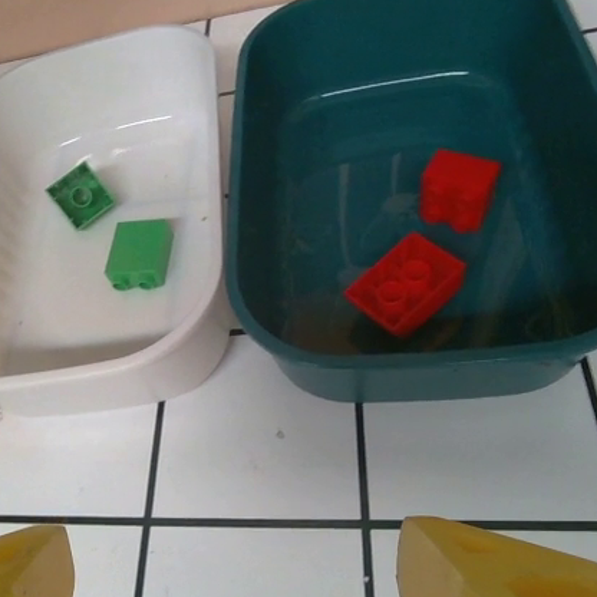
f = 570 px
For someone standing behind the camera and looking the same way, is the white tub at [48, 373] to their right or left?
left
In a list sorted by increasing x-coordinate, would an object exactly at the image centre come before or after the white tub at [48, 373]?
after
